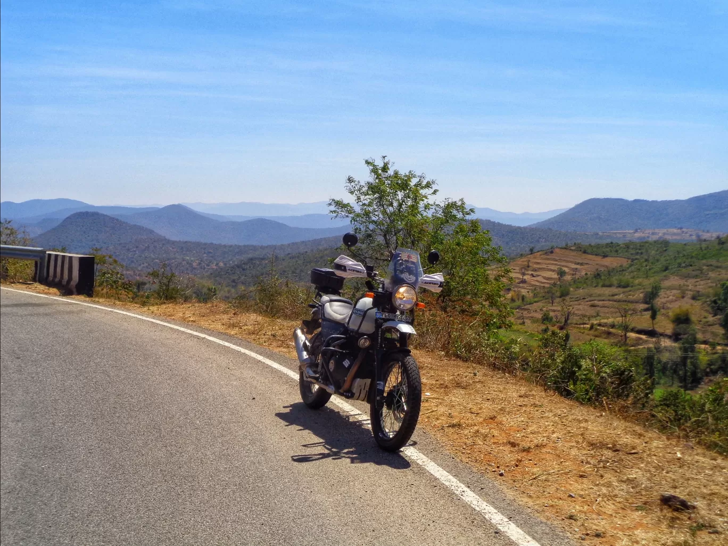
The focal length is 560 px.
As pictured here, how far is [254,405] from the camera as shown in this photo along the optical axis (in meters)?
6.13

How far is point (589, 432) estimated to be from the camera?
17.1 feet

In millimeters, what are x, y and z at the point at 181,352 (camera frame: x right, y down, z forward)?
(-2785, 1204, 8570)

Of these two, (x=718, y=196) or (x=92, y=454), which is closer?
(x=92, y=454)

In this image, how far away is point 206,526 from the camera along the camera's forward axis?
363 centimetres

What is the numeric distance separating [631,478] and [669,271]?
3450cm

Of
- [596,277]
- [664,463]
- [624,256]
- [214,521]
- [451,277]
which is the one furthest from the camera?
[624,256]

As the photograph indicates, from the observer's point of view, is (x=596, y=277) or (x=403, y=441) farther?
(x=596, y=277)

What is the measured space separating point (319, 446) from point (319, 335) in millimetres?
1388

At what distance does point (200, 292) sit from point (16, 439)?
9612 millimetres

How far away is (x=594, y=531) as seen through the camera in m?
3.52

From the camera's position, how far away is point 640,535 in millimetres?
3443

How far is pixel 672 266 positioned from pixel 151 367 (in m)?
35.4

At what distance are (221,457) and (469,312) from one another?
1234 centimetres

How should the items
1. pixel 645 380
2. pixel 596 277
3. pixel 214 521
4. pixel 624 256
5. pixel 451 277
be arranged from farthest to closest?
pixel 624 256, pixel 596 277, pixel 451 277, pixel 645 380, pixel 214 521

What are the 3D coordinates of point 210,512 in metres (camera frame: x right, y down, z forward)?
(-1.04, 1.62, 3.80)

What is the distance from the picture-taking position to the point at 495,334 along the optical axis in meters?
10.9

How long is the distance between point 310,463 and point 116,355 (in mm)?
4844

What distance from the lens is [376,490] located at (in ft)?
13.4

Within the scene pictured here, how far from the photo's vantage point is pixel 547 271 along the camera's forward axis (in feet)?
121

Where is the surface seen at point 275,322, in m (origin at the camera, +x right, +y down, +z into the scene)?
(-1.75, 0.97, 11.09)

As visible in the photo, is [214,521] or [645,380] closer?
[214,521]

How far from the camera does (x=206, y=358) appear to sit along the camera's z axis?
8188 millimetres
